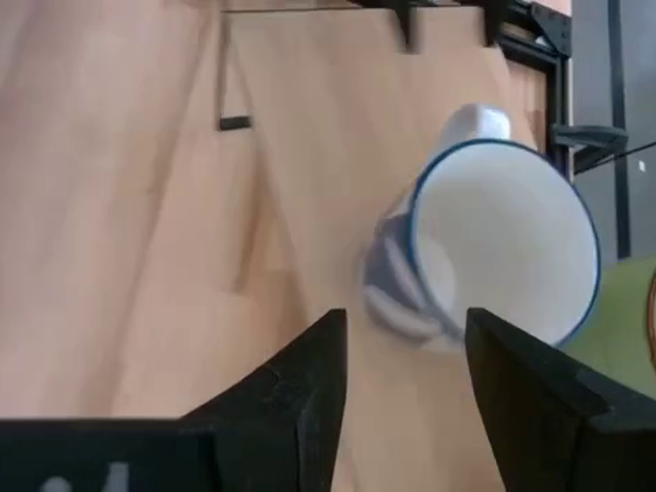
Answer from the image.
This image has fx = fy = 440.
Question: How much more must the gripper move forward for its fingers to be level with the mug at column 487, row 238? I need it in cm. Answer in a sentence.
Answer: Only counting the approach direction, the mug at column 487, row 238 is forward of the fingertip plane by 8.7 cm.

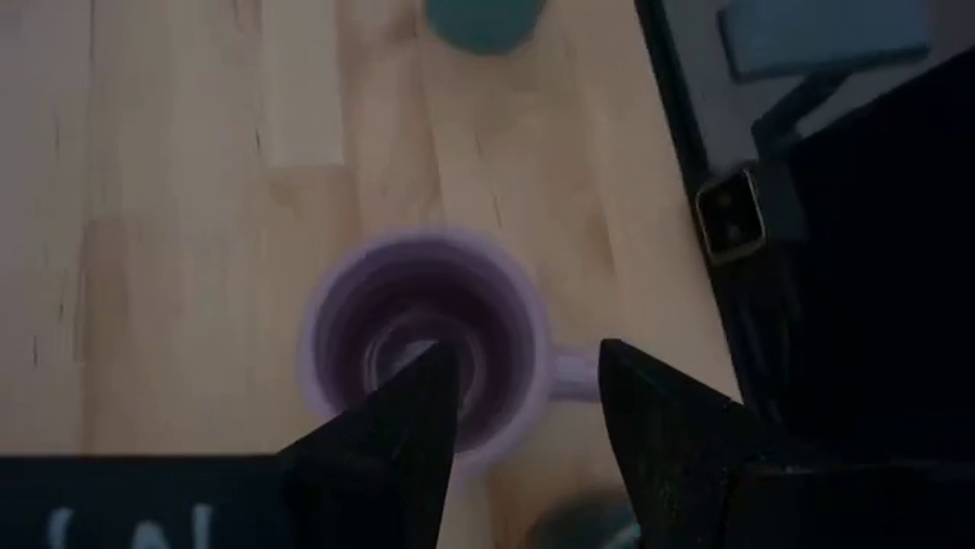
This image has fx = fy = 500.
Question: How much more must the gripper move forward for its fingers to be level with the dark teal mug at column 485, row 25? I need it in cm. Answer in a sentence.
Answer: Only counting the approach direction, the dark teal mug at column 485, row 25 is forward of the fingertip plane by 22.1 cm.

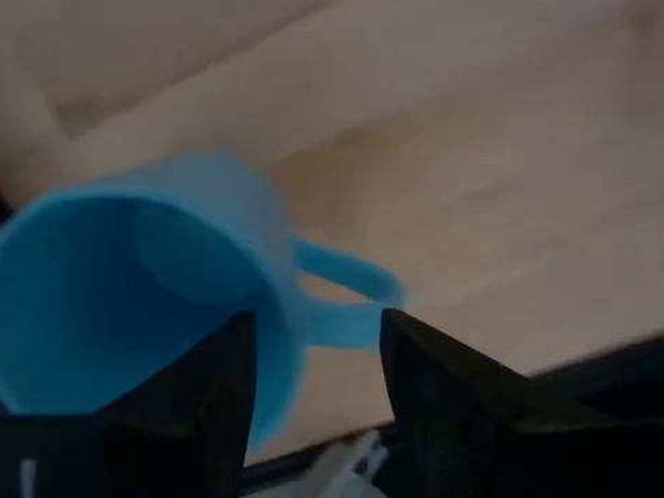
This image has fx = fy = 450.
Question: How much more must the gripper move forward for its fingers to be level with the blue mug at column 57, row 316? I need it in cm. Answer in a sentence.
Answer: Only counting the approach direction, the blue mug at column 57, row 316 is forward of the fingertip plane by 3.8 cm.

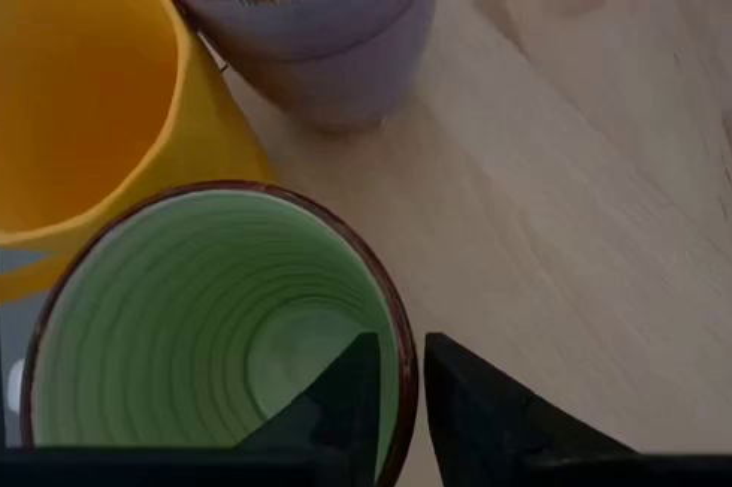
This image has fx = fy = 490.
Question: How much more must the gripper move forward for its fingers to be level with the orange-yellow mug at column 66, row 112? I need it in cm. Answer in a sentence.
Answer: Only counting the approach direction, the orange-yellow mug at column 66, row 112 is forward of the fingertip plane by 6.8 cm.

